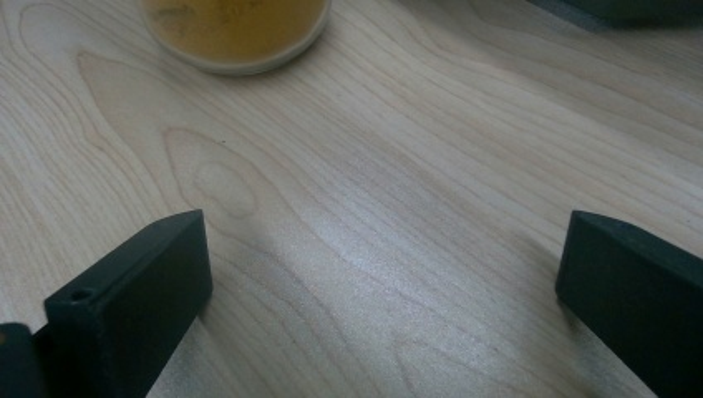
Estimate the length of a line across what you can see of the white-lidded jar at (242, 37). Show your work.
Real span ≈ 4.7 cm
Edge pixels: (156, 37), (315, 37)
Apparent span = 315 - 156 = 159 px
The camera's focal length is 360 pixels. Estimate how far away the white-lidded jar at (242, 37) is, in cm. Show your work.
Distance = focal length × real span / apparent span = 360 × 4.7 / 159 = 10.6 cm
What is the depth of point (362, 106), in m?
0.112
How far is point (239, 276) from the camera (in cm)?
8.8
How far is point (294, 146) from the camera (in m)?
0.106
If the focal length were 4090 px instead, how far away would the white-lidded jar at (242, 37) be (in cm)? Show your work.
Distance = focal length × real span / apparent span = 4090 × 4.7 / 159 = 120.9 cm
